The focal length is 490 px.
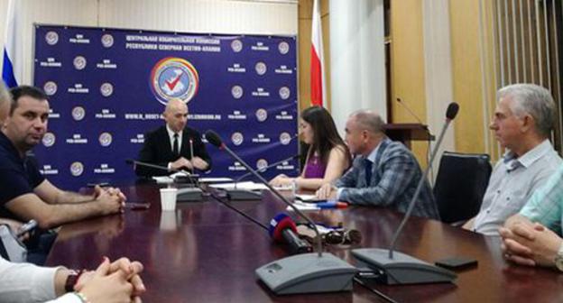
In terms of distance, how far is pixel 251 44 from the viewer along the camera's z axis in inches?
220

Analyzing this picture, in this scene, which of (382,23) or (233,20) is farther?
(233,20)

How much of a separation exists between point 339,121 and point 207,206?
298 cm

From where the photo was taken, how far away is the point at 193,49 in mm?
5473

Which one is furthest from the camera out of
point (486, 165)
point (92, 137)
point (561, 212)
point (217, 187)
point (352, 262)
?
point (92, 137)

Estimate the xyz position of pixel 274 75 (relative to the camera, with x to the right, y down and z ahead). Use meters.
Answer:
(-0.08, -0.88, 5.64)

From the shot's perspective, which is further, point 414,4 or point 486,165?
point 414,4

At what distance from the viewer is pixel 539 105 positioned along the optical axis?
6.15ft

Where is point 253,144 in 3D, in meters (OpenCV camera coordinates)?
(-0.32, -0.08, 5.54)

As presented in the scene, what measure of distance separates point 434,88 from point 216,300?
368cm

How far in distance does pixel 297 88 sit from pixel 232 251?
14.9 ft

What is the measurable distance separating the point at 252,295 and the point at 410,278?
308 millimetres

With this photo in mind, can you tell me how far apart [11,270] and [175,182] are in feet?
6.72

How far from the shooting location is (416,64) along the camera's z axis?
180 inches

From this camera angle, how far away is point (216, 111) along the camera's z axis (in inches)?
215

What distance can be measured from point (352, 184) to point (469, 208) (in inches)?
25.8

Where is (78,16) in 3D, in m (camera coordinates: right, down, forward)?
(-2.20, -1.46, 5.29)

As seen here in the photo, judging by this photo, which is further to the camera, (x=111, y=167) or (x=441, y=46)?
(x=111, y=167)

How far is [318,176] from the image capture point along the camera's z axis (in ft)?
10.8

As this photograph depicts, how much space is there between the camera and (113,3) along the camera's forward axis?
5398 mm

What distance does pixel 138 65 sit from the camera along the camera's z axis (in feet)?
17.4

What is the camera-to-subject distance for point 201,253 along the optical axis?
49.3 inches

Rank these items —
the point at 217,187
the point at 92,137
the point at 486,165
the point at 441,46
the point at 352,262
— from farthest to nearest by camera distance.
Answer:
the point at 92,137
the point at 441,46
the point at 217,187
the point at 486,165
the point at 352,262
